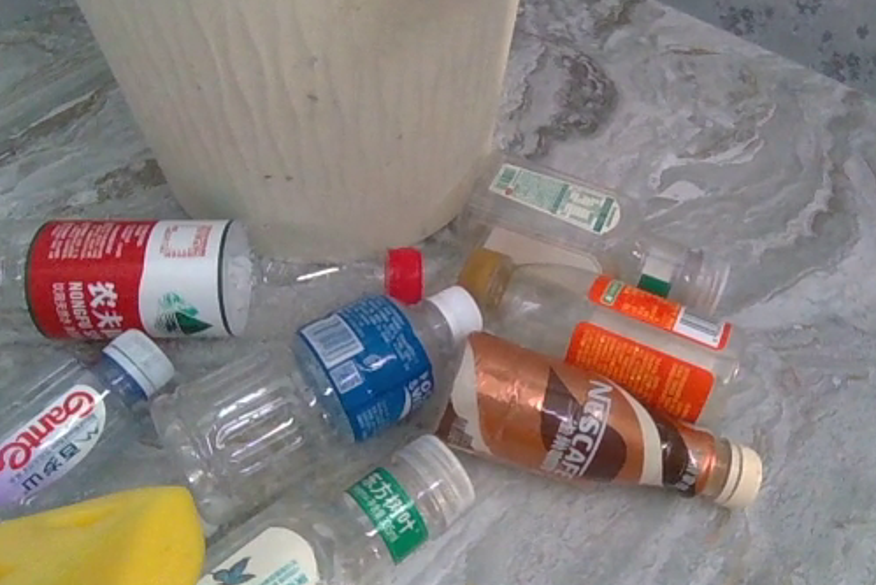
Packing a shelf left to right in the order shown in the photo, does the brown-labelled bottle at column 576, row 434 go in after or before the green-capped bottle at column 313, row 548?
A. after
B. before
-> A
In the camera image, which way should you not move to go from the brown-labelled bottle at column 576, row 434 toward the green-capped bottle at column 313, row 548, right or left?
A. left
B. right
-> B
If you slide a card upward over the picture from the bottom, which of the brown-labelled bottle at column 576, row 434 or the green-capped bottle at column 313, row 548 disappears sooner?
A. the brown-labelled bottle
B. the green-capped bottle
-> B
